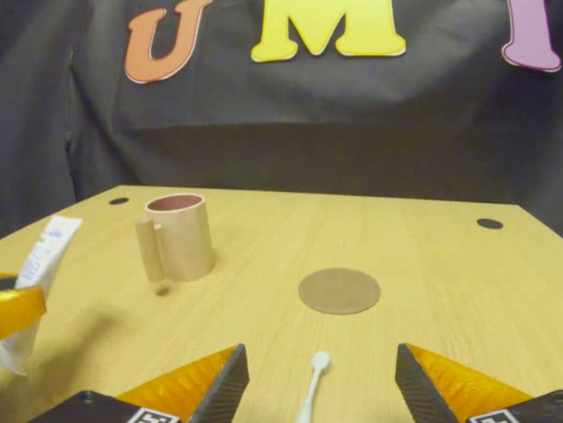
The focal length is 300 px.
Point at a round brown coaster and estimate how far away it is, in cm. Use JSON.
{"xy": [337, 290], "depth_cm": 32.5}
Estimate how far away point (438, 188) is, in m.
0.663
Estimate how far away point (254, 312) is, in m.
0.283
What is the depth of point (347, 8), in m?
0.549
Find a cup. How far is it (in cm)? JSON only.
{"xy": [173, 228], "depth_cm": 29.9}
